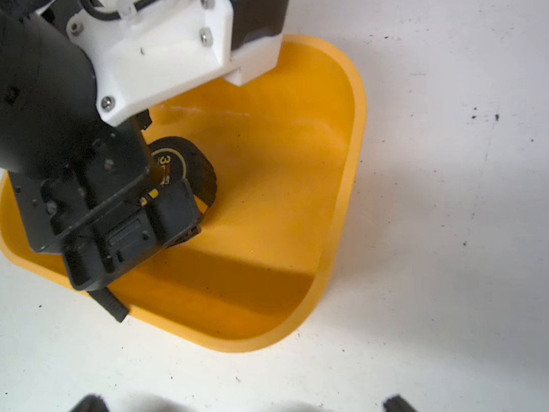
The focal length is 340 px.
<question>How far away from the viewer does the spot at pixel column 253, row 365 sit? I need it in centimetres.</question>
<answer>21.4 cm</answer>
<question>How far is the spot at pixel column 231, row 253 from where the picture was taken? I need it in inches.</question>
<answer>9.4 in</answer>
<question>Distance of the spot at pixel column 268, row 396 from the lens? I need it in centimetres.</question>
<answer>20.7 cm</answer>
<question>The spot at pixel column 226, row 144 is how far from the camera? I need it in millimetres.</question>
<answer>265 mm</answer>
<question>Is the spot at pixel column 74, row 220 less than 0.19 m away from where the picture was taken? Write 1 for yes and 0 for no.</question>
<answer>1</answer>
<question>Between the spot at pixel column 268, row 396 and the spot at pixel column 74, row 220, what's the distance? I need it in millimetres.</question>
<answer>148 mm</answer>
